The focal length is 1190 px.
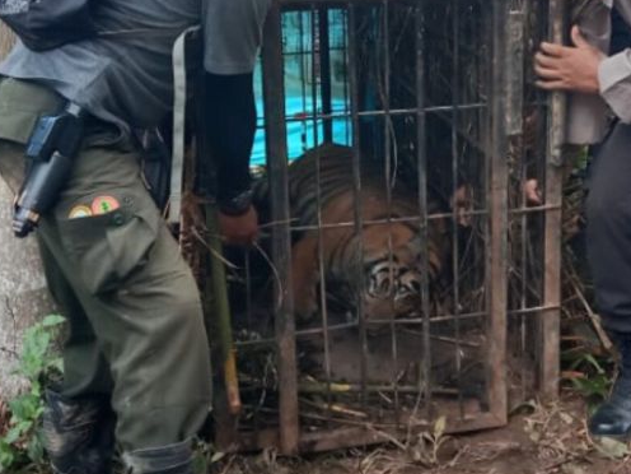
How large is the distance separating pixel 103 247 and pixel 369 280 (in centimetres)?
111

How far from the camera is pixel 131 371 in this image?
9.64 feet

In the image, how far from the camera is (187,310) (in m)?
2.92

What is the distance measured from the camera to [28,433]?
3.62 meters

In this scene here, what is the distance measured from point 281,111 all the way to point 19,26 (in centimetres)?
82

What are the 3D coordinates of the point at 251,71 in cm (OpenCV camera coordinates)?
(-16, -41, 293)

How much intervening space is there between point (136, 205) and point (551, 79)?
4.44ft

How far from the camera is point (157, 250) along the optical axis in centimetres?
293

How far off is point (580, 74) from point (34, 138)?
1579 millimetres

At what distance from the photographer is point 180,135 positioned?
2953 millimetres

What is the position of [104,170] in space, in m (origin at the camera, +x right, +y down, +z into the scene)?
(-0.51, -0.16, 2.93)

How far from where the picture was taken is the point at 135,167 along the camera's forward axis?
2.99 m

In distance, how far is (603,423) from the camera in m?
3.65

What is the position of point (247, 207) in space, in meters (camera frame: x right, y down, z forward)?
(-0.18, -0.08, 3.25)

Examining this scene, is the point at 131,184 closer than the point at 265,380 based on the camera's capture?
Yes

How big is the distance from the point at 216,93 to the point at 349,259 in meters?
0.93

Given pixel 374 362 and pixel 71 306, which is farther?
pixel 374 362

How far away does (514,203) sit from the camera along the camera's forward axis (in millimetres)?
3760

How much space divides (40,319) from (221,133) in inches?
39.1

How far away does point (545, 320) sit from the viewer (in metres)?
3.81

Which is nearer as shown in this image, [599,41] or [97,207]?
[97,207]
